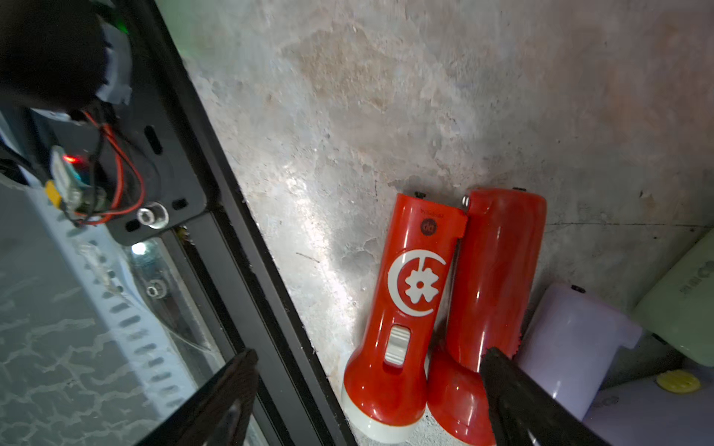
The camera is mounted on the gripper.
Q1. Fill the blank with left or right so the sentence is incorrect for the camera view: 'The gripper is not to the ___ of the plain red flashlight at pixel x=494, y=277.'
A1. Left.

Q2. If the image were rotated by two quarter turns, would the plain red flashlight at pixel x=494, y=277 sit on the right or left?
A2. Left.

